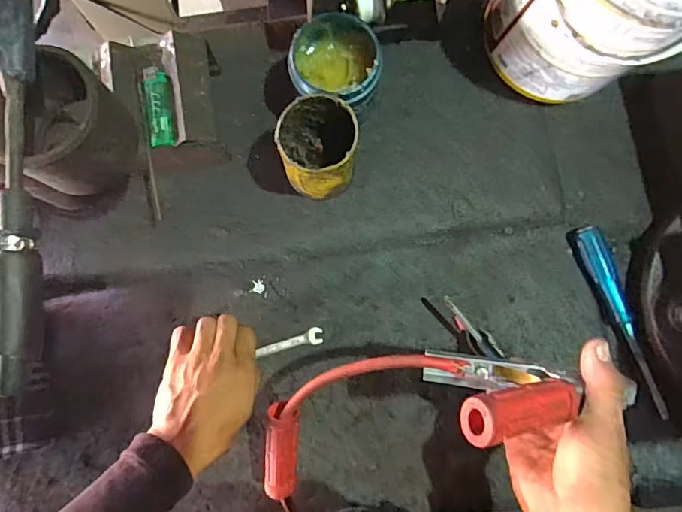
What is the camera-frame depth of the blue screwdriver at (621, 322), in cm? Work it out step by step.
Opposite edges: (573, 230), (668, 420)
Actual size across the view ~ 22.2 cm
Size in pixels = sqrt((668 - 573)**2 + (420 - 230)**2) = 212 px
Focal length ~ 480 px
Distance from the camera = focal length * actual size / size in pixels = 480 * 22.2 / 212 = 50.3 cm
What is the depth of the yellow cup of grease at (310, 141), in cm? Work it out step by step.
Opposite edges: (316, 95), (316, 200)
Actual size across the view ~ 10.8 cm
Size in pixels = 200 - 95 = 105 px
Distance from the camera = focal length * actual size / size in pixels = 480 * 10.8 / 105 = 49.4 cm
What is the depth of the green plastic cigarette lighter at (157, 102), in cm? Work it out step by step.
Opposite edges: (155, 66), (165, 147)
Actual size across the view ~ 8.1 cm
Size in pixels = sqrt((165 - 155)**2 + (147 - 66)**2) = 82 px
Distance from the camera = focal length * actual size / size in pixels = 480 * 8.1 / 82 = 47.4 cm
